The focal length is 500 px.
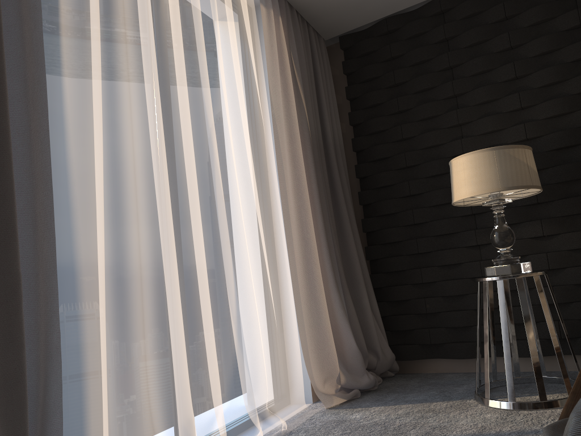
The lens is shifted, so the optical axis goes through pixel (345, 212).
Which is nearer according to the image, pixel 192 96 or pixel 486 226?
pixel 192 96

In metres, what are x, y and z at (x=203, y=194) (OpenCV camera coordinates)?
(-0.61, -0.08, 2.15)

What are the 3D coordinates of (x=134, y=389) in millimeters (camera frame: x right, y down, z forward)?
(-681, 569, 1613)

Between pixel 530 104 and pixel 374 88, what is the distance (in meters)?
1.11

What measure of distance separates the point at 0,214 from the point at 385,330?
269 centimetres

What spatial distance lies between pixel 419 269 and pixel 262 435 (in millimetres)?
1548

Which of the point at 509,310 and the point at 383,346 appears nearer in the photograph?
the point at 509,310

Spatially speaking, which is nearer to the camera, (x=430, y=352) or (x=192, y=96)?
(x=192, y=96)

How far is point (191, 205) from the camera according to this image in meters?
1.96

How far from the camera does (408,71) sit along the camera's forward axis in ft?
11.4

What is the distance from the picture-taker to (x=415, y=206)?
3419 millimetres

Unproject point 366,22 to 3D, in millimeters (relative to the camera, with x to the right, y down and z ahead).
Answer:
(157, -1383, 3623)

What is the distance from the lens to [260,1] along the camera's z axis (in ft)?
9.57

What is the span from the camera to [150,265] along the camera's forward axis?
1.77 m

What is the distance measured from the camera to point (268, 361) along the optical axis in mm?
2444

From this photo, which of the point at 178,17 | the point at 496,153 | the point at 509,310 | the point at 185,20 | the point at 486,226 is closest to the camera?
the point at 178,17

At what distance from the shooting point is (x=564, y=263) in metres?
2.90

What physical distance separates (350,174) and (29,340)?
274 cm

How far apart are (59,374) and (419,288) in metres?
2.43

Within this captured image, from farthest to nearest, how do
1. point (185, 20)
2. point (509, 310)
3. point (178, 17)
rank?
point (509, 310), point (185, 20), point (178, 17)

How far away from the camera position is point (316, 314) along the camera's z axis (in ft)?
9.22

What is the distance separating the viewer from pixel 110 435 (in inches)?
61.5

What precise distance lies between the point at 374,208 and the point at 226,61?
59.4 inches
